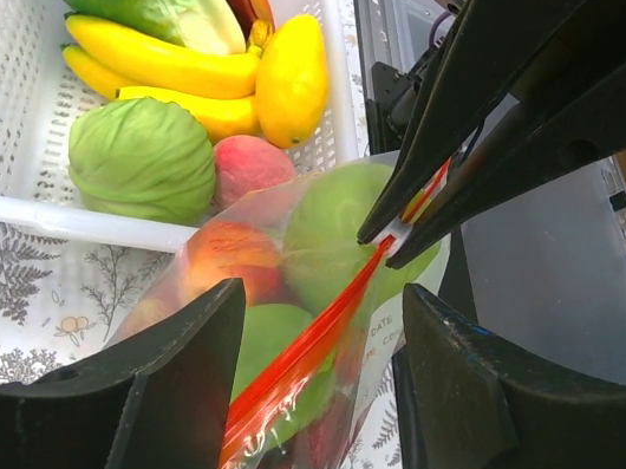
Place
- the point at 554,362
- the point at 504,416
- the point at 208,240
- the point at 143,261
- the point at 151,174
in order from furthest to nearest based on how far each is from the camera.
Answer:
the point at 554,362 > the point at 143,261 > the point at 151,174 > the point at 208,240 > the point at 504,416

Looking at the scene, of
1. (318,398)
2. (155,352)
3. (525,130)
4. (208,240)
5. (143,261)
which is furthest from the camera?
(143,261)

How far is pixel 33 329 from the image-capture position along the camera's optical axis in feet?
1.01

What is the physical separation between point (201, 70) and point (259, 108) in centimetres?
5.5

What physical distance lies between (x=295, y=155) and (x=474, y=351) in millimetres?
337

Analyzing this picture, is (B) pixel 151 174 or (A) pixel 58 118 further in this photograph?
(A) pixel 58 118

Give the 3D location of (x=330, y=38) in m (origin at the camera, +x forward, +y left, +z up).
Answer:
(0.418, -0.016, 0.177)

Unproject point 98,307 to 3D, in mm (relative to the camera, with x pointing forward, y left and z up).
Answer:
(332, 152, -52)

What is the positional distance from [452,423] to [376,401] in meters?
0.33

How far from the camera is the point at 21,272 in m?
0.32

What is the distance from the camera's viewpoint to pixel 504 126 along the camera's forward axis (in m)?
0.13

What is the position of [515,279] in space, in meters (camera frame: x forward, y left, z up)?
(0.568, -0.253, -0.056)

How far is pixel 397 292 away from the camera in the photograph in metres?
0.20

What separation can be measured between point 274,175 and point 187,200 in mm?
75

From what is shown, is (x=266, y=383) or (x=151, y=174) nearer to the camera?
(x=266, y=383)

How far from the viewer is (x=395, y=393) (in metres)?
0.42

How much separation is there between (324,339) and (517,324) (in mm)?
451

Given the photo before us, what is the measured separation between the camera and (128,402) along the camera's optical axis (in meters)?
0.07

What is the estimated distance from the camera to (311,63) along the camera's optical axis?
0.37 metres

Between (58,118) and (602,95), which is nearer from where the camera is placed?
(602,95)

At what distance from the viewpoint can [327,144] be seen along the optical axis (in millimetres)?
381

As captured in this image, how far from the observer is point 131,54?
1.158 feet

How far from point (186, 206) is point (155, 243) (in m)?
0.06
